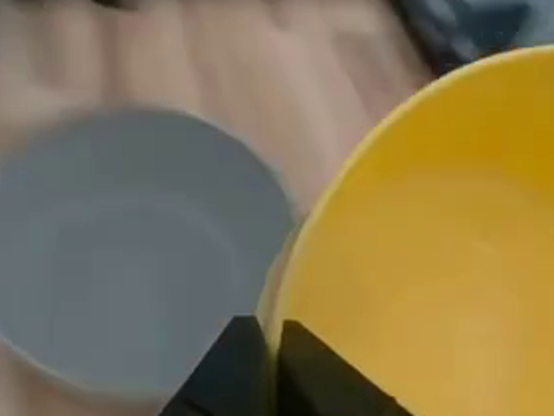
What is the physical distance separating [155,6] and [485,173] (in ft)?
1.321

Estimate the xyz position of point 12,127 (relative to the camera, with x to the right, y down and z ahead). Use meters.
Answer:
(-0.167, -0.051, 0.392)

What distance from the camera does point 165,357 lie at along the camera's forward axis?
1.041 feet

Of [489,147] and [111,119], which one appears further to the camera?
[111,119]

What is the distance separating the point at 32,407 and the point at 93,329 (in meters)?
0.047

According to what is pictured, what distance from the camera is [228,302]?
0.345 m

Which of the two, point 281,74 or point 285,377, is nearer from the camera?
point 285,377

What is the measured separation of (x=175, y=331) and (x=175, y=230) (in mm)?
62

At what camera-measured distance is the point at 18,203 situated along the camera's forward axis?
0.309 meters

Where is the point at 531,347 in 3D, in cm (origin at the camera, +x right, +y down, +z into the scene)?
(6.1, 3.4, 15.9)

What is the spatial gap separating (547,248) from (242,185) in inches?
8.10

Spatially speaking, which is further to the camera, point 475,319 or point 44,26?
point 44,26

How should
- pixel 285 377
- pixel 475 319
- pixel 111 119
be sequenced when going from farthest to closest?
pixel 111 119 → pixel 475 319 → pixel 285 377

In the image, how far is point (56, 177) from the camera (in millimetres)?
326

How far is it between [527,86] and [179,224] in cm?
25.7

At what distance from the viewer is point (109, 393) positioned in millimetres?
299

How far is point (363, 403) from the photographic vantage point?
0.074 m

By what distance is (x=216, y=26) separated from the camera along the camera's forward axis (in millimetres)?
499

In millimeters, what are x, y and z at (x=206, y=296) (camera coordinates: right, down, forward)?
(-39, 48, 345)

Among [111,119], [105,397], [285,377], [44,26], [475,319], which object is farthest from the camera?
[44,26]

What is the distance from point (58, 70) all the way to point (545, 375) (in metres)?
0.372

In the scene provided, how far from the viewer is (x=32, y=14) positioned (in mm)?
459

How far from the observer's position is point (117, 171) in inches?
13.90
